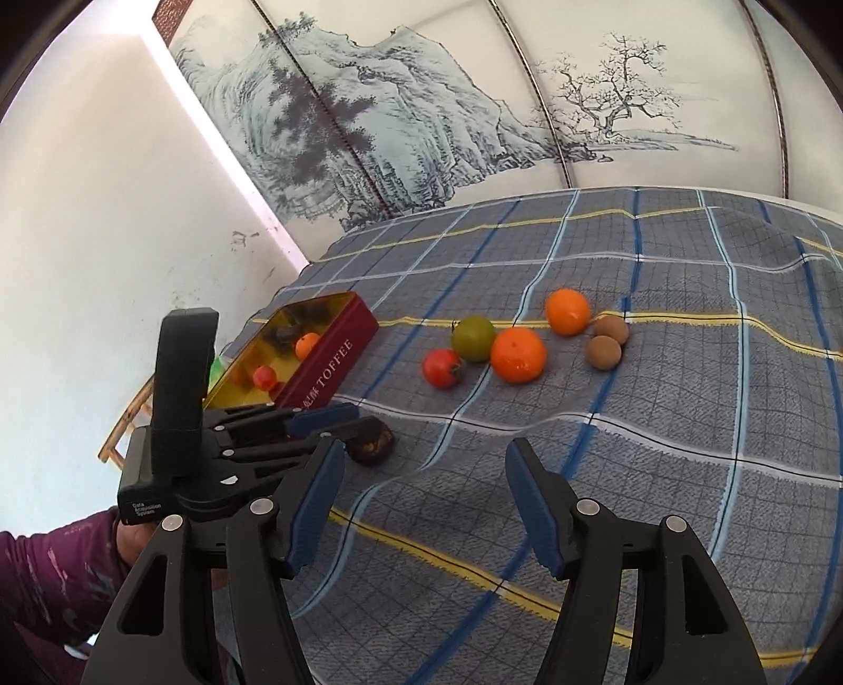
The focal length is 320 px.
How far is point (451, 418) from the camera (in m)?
0.236
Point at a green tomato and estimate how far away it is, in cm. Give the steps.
Pixel: (472, 336)
Edge pixels: (465, 360), (479, 315)
Apparent size = sqrt((479 - 465)**2 + (360 - 315)**2) = 47 px
Actual size ~ 3.8 cm
Depth = focal length * actual size / apparent size = 320 * 3.8 / 47 = 25.9 cm
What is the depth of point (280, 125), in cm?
70.9
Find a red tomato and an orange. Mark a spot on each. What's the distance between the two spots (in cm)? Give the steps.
Red tomato: pixel (443, 364), depth ~ 24.9 cm
Orange: pixel (519, 353), depth ~ 21.5 cm
Gap in the image plane ~ 5.1 cm
Depth gap = 24.9 - 21.5 = 3.4 cm
Total distance = sqrt(gap in the image plane**2 + depth gap**2) = sqrt(5.1**2 + 3.4**2) = 6.1 cm
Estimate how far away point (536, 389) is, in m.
0.220
